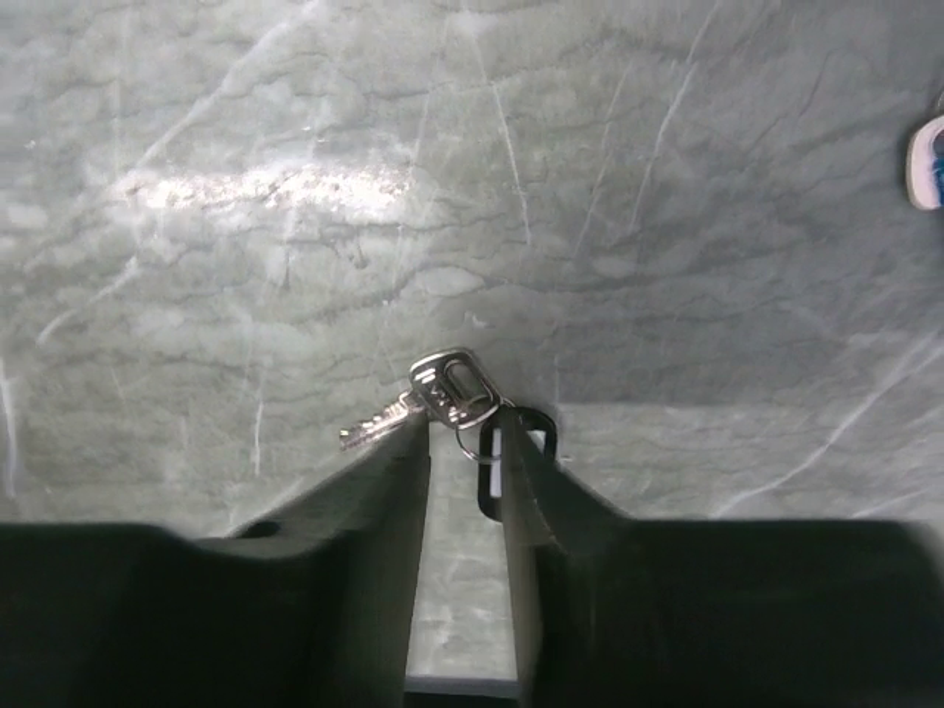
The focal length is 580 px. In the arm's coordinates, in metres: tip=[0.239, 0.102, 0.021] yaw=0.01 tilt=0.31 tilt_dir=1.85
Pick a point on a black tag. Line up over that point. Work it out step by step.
Black tag: pixel (490, 449)
Where the gripper would land: (467, 395)
Offset right in the image: about 0.006 m
Offset up in the image: about -0.020 m
Image right, in the arm's axes = (cos(yaw), sin(yaw)) = (cos(0.01), sin(0.01)) = (1.000, 0.010)
Image up, in the arm's axes = (-sin(yaw), cos(yaw)) = (-0.010, 1.000)
Move = offset right * image right + offset up * image up = 0.006 * (1.000, 0.010) + (-0.020) * (-0.010, 1.000) = (0.006, -0.020) m
Goal = tip + move = (0.239, 0.102) + (0.006, -0.020) = (0.245, 0.082) m
Distance to move = sqrt(0.006^2 + (-0.020)^2) = 0.021 m
Lined up before moving (within 0.02 m)? 0.021 >= 0.02, so no
